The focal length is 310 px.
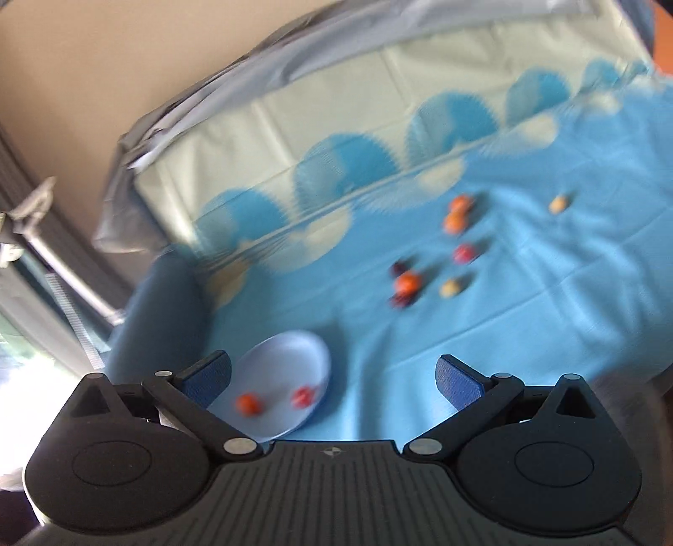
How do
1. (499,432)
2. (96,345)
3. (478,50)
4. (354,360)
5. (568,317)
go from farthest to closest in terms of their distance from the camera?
(96,345) → (478,50) → (354,360) → (568,317) → (499,432)

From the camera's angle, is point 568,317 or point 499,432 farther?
point 568,317

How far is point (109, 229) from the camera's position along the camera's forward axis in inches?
27.05

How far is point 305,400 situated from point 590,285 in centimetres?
40.8

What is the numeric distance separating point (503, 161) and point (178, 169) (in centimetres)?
74.8

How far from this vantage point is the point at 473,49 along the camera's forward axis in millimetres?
540

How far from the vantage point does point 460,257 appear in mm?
443

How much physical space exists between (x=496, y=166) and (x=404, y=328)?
1.337 ft

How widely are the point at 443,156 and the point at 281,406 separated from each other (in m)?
0.63

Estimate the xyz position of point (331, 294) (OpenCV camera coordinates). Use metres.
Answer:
(-0.005, 0.022, 0.561)

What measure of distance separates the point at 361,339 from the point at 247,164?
19.05 inches

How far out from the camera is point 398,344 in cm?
41.2

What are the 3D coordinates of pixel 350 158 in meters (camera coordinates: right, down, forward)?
(0.035, -0.281, 0.679)

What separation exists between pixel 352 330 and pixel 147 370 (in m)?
0.38

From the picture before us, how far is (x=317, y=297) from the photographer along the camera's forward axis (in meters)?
0.57

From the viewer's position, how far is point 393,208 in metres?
0.64

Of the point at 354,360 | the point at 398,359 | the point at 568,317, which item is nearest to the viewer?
the point at 568,317

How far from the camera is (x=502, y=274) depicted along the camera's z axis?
40.0cm

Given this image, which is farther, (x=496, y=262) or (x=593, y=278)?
(x=496, y=262)

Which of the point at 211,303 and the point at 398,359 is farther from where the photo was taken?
the point at 211,303

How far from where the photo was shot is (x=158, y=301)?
62.5 centimetres

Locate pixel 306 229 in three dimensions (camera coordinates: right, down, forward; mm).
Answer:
(-67, -124, 743)

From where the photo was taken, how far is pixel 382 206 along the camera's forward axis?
0.67m
